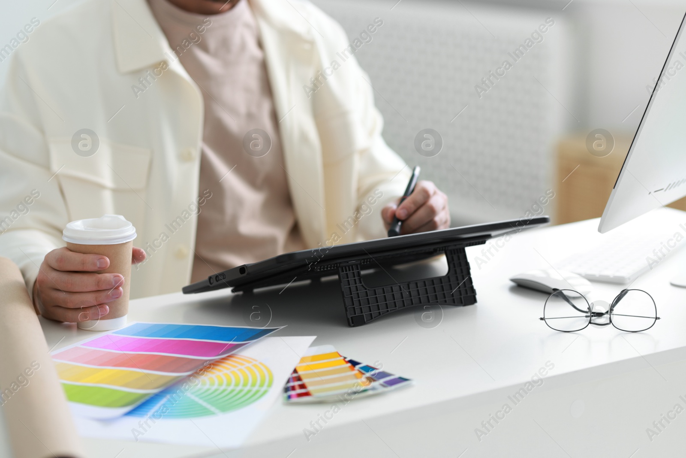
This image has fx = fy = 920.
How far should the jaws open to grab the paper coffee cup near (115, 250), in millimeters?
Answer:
The span of the paper coffee cup near (115, 250) from edge to edge is 70mm.
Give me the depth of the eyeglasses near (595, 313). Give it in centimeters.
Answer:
The camera sees the eyeglasses near (595, 313) at a depth of 108cm.
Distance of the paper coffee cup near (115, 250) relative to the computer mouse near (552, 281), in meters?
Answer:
The direct distance between the computer mouse near (552, 281) and the paper coffee cup near (115, 250) works out to 0.55m.
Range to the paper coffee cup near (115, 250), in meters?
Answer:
The depth of the paper coffee cup near (115, 250) is 1.06m.
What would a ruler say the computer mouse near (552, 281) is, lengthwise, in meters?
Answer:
The longest side of the computer mouse near (552, 281) is approximately 0.10m.
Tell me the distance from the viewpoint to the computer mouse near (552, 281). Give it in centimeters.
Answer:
The computer mouse near (552, 281) sits 119cm from the camera.
